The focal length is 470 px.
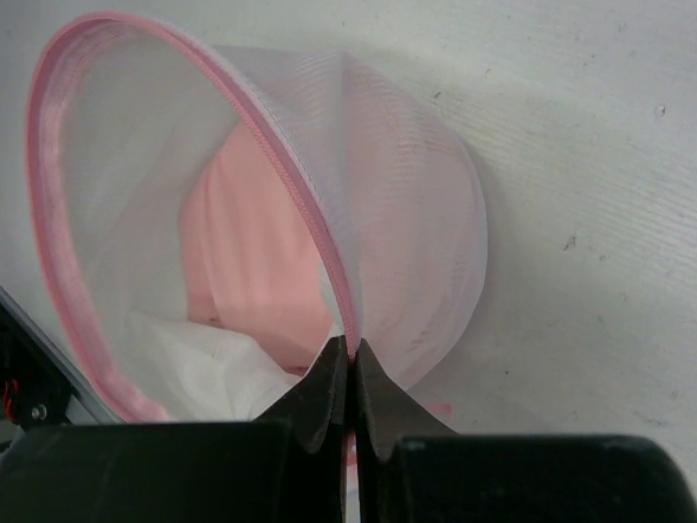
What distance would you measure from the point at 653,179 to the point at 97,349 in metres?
0.253

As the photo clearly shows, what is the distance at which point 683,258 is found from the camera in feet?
0.616

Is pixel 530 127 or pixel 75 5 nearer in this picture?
pixel 530 127

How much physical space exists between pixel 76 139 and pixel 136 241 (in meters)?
0.054

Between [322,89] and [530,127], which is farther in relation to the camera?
[530,127]

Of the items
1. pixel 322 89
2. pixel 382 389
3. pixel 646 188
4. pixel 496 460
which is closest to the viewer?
pixel 496 460

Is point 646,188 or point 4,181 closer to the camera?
point 646,188

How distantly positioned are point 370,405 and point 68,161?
0.173 meters

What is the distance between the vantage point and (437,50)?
24.4 centimetres

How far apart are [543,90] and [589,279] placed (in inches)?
3.55

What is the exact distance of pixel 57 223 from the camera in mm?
199

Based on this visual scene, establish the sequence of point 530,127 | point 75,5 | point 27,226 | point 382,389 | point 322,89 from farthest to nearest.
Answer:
point 27,226, point 75,5, point 530,127, point 322,89, point 382,389

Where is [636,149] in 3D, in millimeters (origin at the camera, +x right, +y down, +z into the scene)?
(123, -48, 197)

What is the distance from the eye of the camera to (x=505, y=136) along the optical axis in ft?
0.738

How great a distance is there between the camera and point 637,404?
7.63 inches

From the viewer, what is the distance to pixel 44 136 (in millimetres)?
182

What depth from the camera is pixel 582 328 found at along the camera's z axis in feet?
0.674

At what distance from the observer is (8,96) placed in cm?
46.7

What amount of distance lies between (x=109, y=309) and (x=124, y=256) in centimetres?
2.6

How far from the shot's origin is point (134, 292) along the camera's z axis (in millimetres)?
223

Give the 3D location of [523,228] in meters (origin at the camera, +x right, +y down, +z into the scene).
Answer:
(0.083, -0.015, 0.220)

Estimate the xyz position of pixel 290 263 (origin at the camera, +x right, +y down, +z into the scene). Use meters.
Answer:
(-0.029, 0.001, 0.233)

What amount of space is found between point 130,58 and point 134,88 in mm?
13
